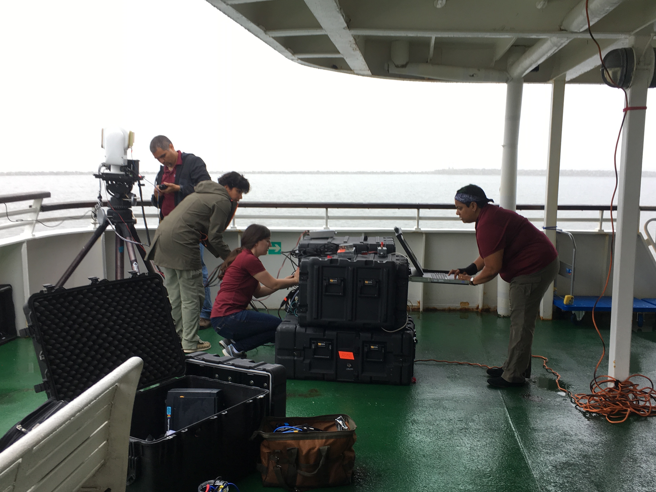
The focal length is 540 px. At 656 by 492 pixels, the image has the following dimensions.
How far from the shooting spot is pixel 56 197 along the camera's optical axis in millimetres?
31033

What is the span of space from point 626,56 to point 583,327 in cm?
317

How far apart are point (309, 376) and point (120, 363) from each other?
6.94 feet

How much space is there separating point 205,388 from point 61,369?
3.11 ft

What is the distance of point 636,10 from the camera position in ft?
11.9

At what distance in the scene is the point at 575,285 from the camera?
6.54 m

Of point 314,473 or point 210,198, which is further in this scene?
point 210,198

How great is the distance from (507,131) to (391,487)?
4.36 m

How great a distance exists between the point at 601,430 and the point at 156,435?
2.70 metres

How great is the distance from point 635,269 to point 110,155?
504 centimetres

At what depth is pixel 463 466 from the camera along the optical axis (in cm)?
292

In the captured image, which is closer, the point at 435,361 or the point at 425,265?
the point at 435,361

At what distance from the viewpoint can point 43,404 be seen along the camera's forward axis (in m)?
1.53

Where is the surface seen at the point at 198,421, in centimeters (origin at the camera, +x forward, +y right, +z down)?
(263, -63, 85)

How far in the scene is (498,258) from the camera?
4.03 m

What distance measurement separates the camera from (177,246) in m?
4.55

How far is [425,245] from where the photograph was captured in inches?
261

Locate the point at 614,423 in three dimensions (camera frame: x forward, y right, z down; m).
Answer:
(3.47, 1.89, 1.17)

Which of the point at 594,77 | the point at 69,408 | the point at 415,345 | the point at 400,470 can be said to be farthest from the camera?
the point at 594,77

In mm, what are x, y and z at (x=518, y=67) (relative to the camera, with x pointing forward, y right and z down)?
(5435, 1923, -1796)

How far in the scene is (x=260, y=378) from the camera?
2963mm

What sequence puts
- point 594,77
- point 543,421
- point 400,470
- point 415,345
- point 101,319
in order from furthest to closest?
point 594,77, point 415,345, point 543,421, point 400,470, point 101,319
